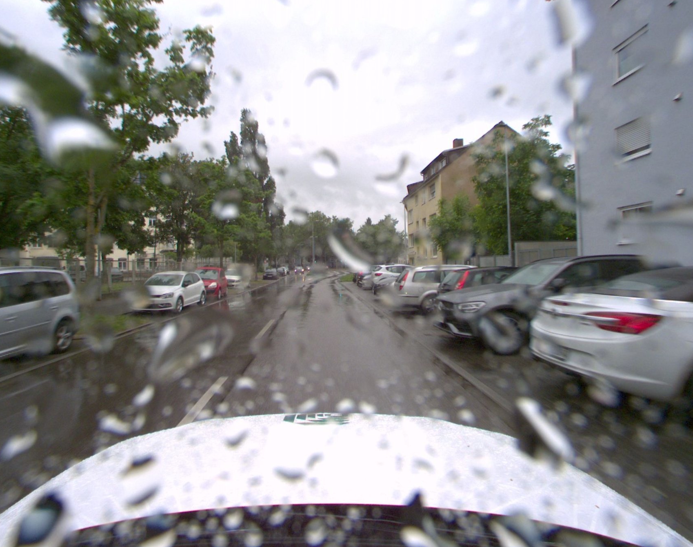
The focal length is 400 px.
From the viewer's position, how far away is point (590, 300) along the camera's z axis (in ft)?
14.2

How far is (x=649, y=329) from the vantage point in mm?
3913

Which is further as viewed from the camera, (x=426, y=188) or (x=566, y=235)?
(x=426, y=188)

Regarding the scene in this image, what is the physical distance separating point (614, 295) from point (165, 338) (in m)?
12.4

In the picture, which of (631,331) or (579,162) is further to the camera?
(579,162)

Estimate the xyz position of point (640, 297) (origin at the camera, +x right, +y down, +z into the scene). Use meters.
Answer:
(2.85, 0.23, 4.19)

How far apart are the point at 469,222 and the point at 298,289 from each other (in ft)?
45.5

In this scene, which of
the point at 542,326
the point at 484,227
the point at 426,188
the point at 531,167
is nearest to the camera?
the point at 542,326

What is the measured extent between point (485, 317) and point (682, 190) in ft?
32.5

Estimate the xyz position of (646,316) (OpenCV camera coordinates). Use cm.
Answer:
(276, 39, 397)

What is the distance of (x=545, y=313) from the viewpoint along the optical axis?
15.8 ft

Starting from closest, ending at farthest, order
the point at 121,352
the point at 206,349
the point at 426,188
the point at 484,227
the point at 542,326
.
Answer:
the point at 542,326 < the point at 206,349 < the point at 121,352 < the point at 484,227 < the point at 426,188

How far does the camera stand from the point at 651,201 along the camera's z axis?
43.8ft

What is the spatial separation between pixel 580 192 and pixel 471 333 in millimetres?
12555

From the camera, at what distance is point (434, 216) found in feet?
101

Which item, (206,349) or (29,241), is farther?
(29,241)

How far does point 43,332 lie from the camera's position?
21.4ft

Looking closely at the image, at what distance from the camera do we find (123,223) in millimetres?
29501

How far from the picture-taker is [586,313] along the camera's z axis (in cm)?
432

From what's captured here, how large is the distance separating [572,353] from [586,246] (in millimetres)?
14038

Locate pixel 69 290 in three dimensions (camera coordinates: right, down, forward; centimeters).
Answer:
(-556, 34, 744)

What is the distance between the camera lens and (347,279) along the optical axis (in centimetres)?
3675

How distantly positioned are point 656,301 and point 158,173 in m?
15.2
